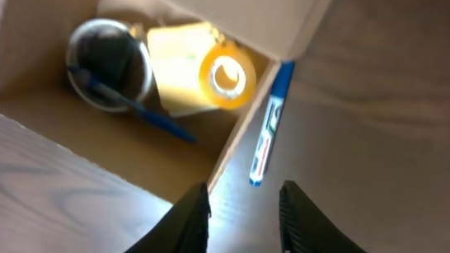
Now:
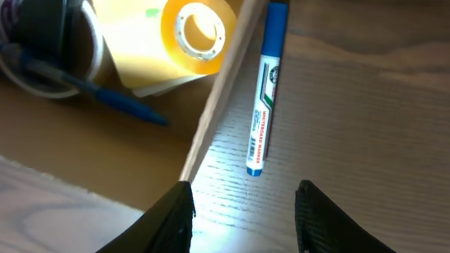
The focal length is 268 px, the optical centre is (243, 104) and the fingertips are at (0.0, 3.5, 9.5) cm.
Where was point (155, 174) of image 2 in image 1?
[180, 177]
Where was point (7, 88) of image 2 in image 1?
[73, 99]
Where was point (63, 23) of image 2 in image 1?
[124, 59]
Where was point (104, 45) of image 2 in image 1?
[152, 76]
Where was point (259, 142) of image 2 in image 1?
[261, 160]
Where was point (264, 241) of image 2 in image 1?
[255, 237]
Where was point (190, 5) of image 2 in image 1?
[222, 57]
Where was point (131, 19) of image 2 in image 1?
[175, 60]
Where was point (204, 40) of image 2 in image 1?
[228, 82]
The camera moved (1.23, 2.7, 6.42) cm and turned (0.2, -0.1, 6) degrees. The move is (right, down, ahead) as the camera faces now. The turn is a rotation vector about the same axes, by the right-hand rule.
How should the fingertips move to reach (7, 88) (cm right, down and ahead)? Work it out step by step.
Match in image 1: (73, 99)
Lens distortion: small
Without the rotation = (73, 99) rotated by (-0.2, 0.1, -6) degrees = (74, 118)
Disparity in x = 74 − 7 = 67 px
Pixels from centre = 74 − 243 = -169 px
Depth = (focal length × move right − pixels from centre × move ahead) ÷ disparity = (268 × 1.23 − (-169) × 6.42) ÷ 67 = (329.64 − (-1084.98)) ÷ 67 = 1414.62 ÷ 67 = 21.1 cm
Right of the camera ≈ -18.8 cm
Down from the camera ≈ -1.2 cm
From the fingertips = (right, down, depth) − fingertips = (-18.8, -1.2, 21.1) − (0.0, 3.5, 9.5) = (-18.8, -4.7, 11.6) cm
Between the fingers? no
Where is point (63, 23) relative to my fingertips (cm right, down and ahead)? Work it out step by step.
Match in image 1: (124, 59)
Lens distortion: small
Without the rotation = (124, 59) rotated by (-0.2, 0.1, -6) degrees = (121, 73)
Disparity in x = 121 − 63 = 58 px
Pixels from centre = 121 − 243 = -122 px
Depth = (focal length × move right − pixels from centre × move ahead) ÷ disparity = (268 × 1.23 − (-122) × 6.42) ÷ 58 = (329.64 − (-783.24)) ÷ 58 = 1112.88 ÷ 58 = 19.2 cm
Right of the camera ≈ -13.1 cm
Down from the camera ≈ -5.8 cm
From the fingertips = (right, down, depth) − fingertips = (-13.1, -5.8, 19.2) − (0.0, 3.5, 9.5) = (-13.1, -9.3, 9.7) cm
Between the fingers? no
